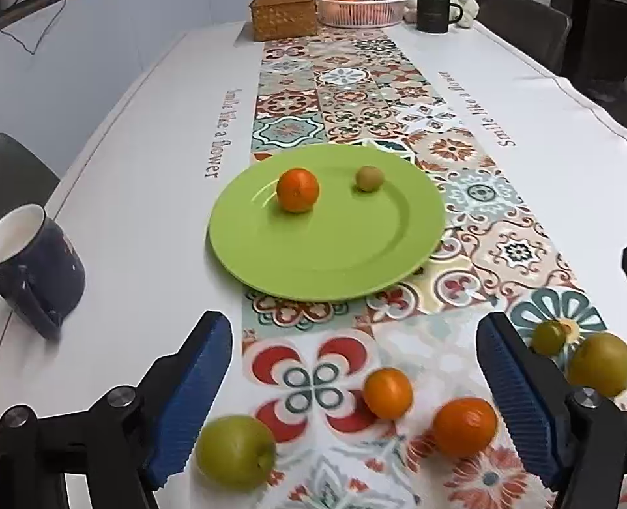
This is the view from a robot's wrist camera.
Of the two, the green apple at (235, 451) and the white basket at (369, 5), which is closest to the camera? green apple
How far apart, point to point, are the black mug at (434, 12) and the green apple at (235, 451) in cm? 98.3
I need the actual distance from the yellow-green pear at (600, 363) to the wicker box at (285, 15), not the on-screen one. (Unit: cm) 92.8
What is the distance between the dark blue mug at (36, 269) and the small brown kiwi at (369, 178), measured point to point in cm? 32.7
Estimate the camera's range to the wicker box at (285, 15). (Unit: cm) 82.7
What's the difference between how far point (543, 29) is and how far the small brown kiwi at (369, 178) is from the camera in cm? 30.1
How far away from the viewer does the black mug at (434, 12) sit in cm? 81.2
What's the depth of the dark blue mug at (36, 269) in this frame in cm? 28.4
